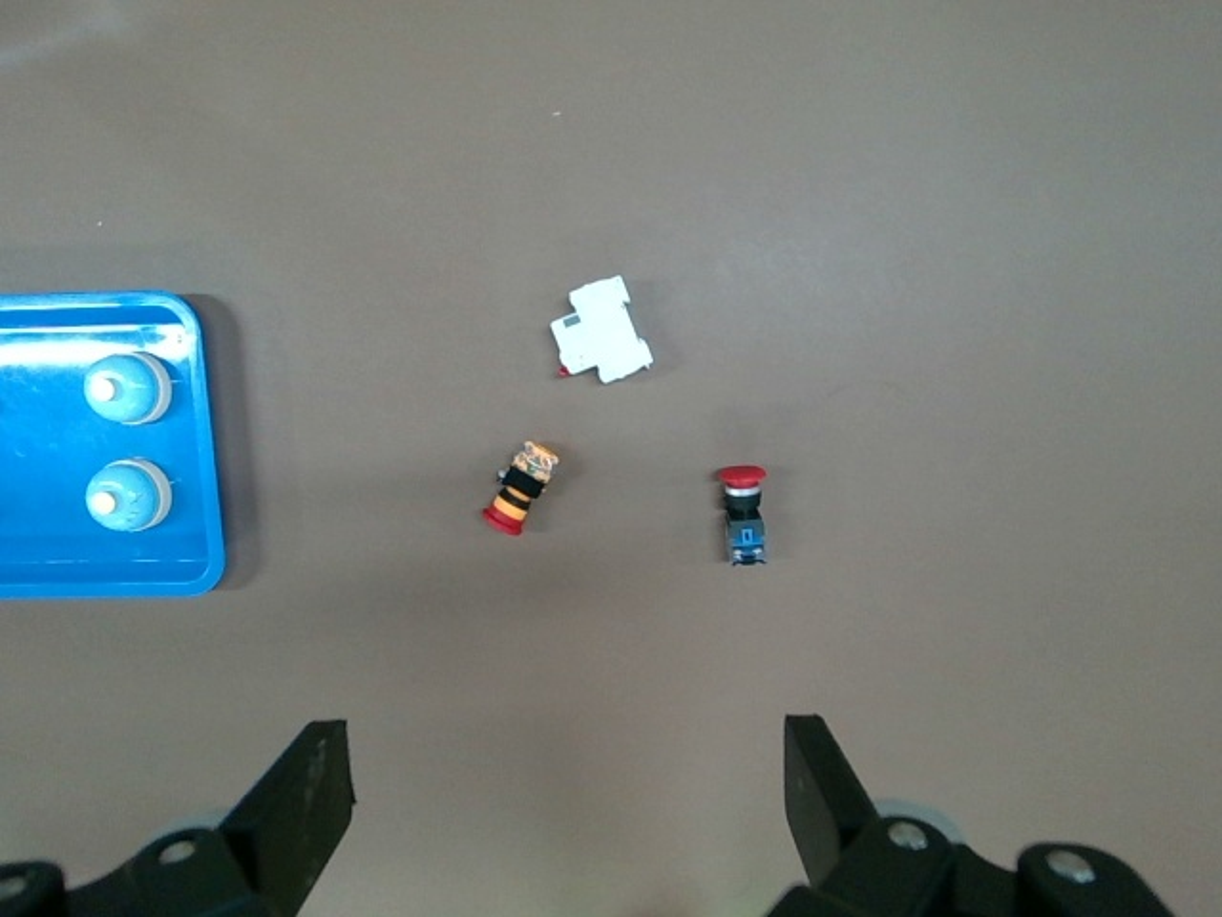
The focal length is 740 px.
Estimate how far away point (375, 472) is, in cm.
65.1
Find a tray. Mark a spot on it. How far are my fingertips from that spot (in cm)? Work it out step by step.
Where the fingertips would meet: at (566, 730), depth ~ 16.4 cm
Tray: at (58, 444), depth ~ 66.3 cm
Forward = object depth - fingertip depth = 66.3 - 16.4 = 49.9 cm
Right of the fingertips ~ -49.4 cm
Down from the fingertips ~ -7.5 cm
Distance = sqrt(forward**2 + right**2 + down**2) = sqrt(49.9**2 + (-49.4)**2 + (-7.5)**2) = 70.6 cm
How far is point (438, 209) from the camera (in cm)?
61.3
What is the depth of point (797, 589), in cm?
64.4
